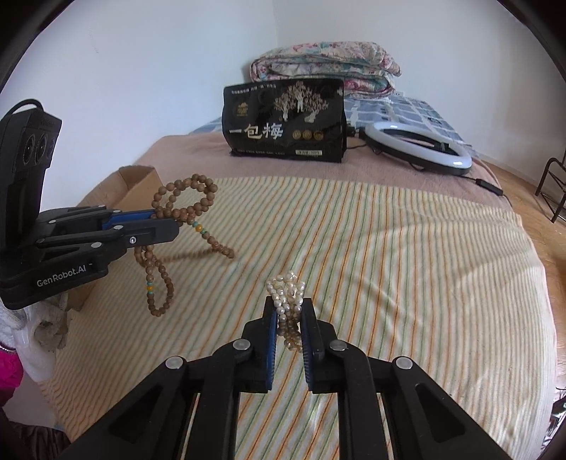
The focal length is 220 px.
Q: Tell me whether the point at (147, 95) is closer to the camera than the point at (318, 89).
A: No
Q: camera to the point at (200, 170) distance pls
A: 39.2 cm
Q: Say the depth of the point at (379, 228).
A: 22.8 cm
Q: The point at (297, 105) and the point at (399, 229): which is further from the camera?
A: The point at (297, 105)
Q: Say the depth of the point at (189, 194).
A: 33.1 cm
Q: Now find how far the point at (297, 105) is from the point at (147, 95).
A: 56.9 cm
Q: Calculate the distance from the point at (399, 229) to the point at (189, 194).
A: 31.5 cm
